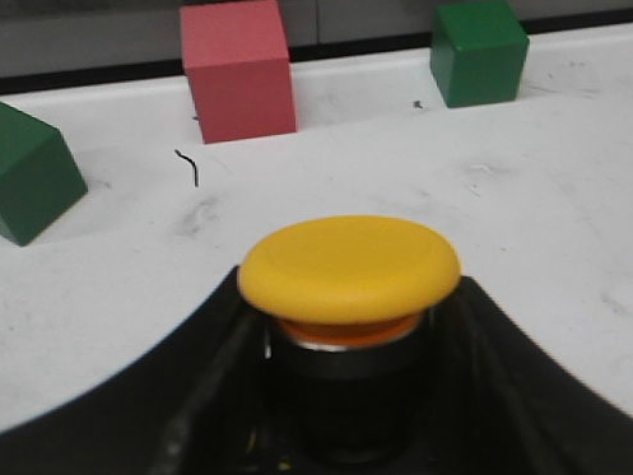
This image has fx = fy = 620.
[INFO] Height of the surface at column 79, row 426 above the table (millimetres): 211
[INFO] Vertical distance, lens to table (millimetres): 278
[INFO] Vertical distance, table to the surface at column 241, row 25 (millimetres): 60
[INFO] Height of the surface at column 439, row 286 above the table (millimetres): 189
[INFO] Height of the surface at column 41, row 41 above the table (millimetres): 34
